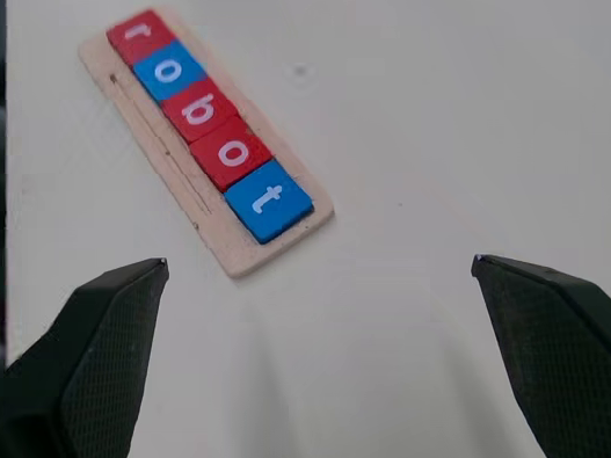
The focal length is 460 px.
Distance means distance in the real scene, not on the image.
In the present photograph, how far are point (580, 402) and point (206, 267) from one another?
168 millimetres

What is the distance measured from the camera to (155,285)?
96mm

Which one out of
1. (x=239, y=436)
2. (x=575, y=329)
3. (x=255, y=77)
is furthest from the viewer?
(x=255, y=77)

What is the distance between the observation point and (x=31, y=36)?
0.27 metres

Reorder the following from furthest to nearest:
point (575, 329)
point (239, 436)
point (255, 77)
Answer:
1. point (255, 77)
2. point (239, 436)
3. point (575, 329)

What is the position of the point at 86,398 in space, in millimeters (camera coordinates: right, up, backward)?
(-30, -23, -61)

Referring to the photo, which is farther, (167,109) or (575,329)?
(167,109)

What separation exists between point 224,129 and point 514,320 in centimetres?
17.8

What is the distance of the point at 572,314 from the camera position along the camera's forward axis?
7.4 centimetres

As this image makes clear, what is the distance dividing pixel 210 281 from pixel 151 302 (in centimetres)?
12.0

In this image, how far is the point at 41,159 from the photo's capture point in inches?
9.35

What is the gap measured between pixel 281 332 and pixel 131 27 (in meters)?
0.20

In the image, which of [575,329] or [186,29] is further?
[186,29]

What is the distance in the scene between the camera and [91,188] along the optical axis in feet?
0.76

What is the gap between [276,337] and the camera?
202 millimetres

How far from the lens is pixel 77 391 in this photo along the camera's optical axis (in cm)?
5.8

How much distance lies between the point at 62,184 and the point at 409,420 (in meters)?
0.20

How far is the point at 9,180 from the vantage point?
0.764ft

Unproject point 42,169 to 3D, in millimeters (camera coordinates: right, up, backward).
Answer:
(-141, 32, -235)

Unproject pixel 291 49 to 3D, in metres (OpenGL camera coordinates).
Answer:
(-0.008, 0.106, -0.269)

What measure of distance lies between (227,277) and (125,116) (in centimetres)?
11.1

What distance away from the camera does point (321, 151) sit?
241 millimetres
